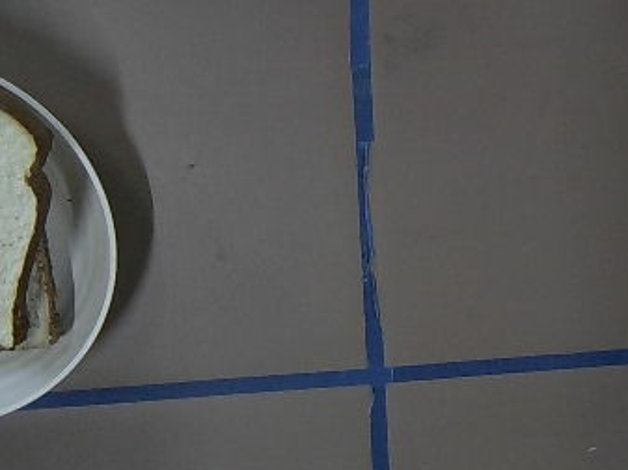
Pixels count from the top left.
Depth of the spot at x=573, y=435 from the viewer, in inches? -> 20.0 inches.
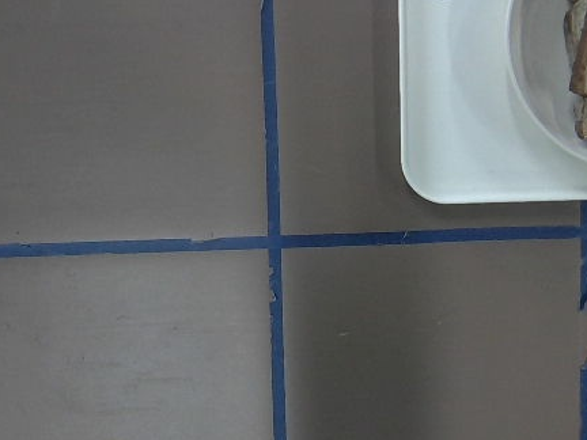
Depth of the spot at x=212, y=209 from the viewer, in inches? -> 19.0 inches.
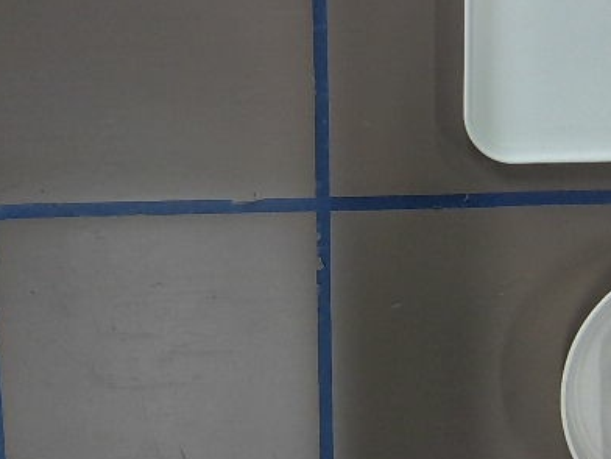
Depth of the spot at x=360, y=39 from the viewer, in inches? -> 19.7 inches.
